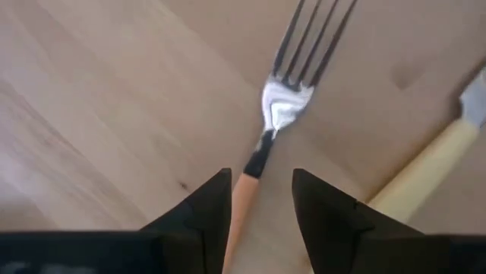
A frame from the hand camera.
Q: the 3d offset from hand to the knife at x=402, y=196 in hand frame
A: 6.0 centimeters right, 0.6 centimeters down, 0.5 centimeters back
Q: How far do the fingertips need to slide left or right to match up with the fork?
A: 1.0 centimeters right
